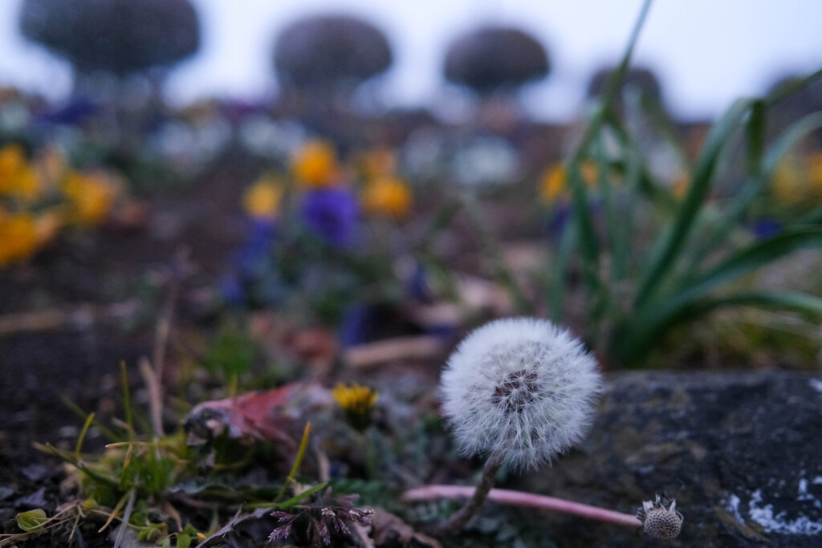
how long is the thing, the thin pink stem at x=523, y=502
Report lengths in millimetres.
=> approx. 73 mm
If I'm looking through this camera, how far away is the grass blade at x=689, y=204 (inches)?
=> approx. 10 in
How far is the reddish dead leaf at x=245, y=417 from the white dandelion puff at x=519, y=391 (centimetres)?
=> approx. 8 cm
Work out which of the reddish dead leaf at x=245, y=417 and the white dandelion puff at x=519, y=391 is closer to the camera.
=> the white dandelion puff
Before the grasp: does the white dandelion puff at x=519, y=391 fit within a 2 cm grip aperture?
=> no
